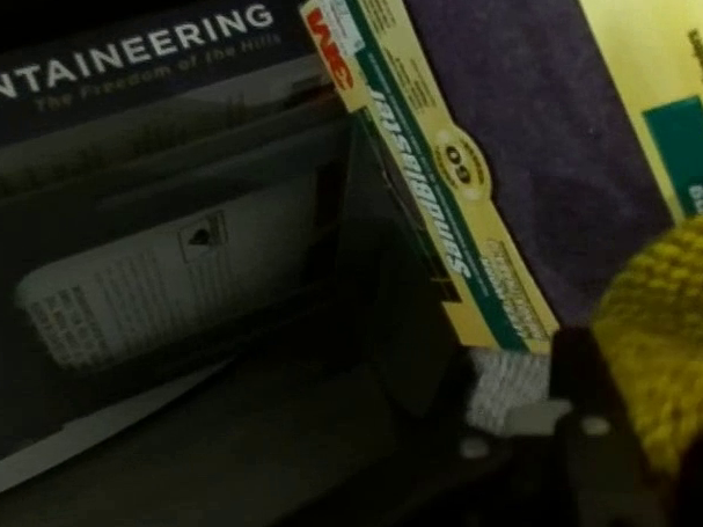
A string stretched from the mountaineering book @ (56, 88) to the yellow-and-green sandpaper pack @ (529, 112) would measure one hundred sixty-two millimetres.
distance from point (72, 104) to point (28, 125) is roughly fifteen millimetres
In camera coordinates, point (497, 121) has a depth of two hundred thirteen millimetres.
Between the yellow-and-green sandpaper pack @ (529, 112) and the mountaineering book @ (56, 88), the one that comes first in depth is the yellow-and-green sandpaper pack.
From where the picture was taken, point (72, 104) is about two hundred eighty-six millimetres away.
